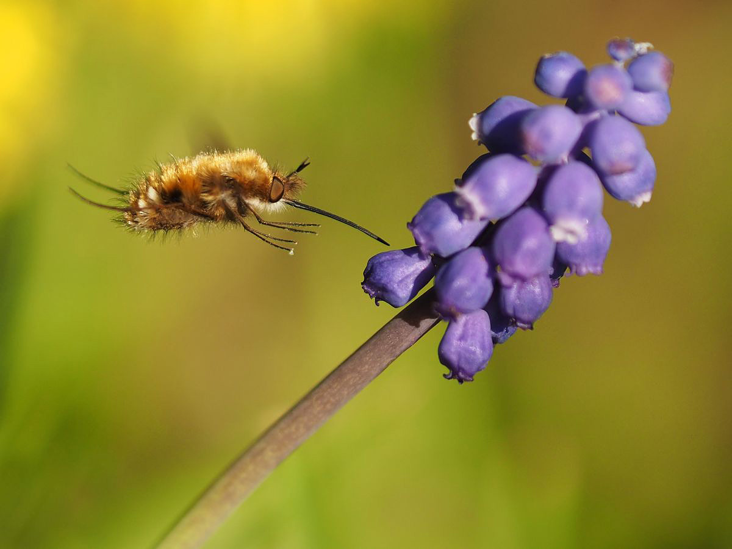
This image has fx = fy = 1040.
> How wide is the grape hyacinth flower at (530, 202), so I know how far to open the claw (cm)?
1.1 centimetres
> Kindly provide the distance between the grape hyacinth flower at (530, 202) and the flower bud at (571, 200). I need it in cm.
0.4 centimetres
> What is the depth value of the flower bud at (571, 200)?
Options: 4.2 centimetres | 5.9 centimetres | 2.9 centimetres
5.9 centimetres
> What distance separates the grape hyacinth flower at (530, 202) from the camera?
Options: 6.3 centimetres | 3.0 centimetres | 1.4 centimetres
6.3 centimetres
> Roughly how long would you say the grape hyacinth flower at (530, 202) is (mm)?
22 millimetres
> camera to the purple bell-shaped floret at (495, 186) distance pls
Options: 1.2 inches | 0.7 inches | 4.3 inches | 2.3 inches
2.3 inches
